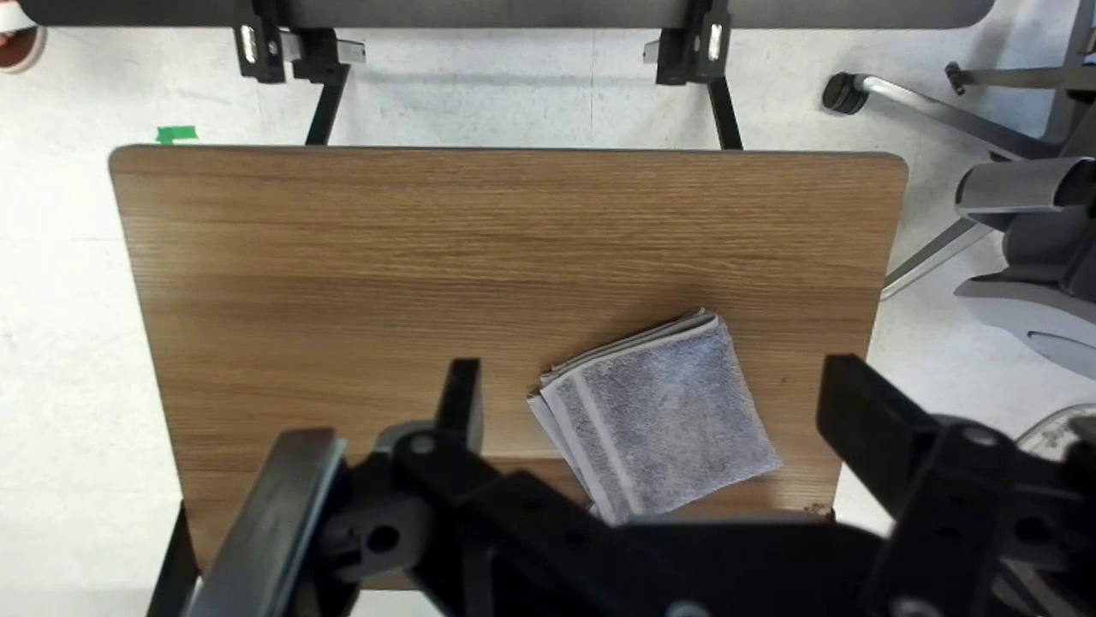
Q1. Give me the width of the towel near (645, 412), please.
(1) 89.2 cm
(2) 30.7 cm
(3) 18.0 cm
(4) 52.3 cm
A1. 3

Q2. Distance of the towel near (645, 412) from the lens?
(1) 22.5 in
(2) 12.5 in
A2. 1

